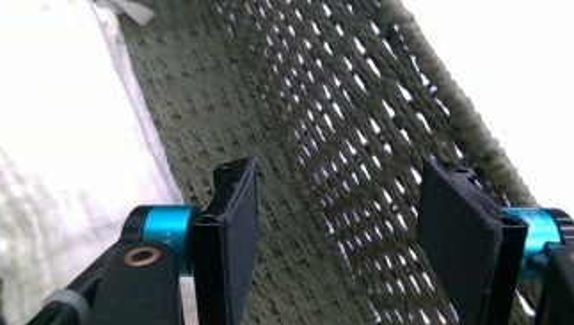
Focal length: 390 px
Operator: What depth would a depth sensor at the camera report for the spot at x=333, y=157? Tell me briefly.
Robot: About 184 millimetres from the camera.
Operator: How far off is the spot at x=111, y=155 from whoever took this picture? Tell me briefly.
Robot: Estimated at 171 millimetres.
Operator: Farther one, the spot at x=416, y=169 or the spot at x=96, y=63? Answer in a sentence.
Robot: I'd go with the spot at x=96, y=63.
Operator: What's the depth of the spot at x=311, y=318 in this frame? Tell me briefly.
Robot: About 187 millimetres.
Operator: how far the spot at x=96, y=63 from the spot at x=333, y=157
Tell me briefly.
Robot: Around 120 millimetres.
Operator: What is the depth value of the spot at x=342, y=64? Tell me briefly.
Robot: Close to 158 millimetres.
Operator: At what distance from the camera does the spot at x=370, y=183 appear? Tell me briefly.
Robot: Looks like 165 millimetres.
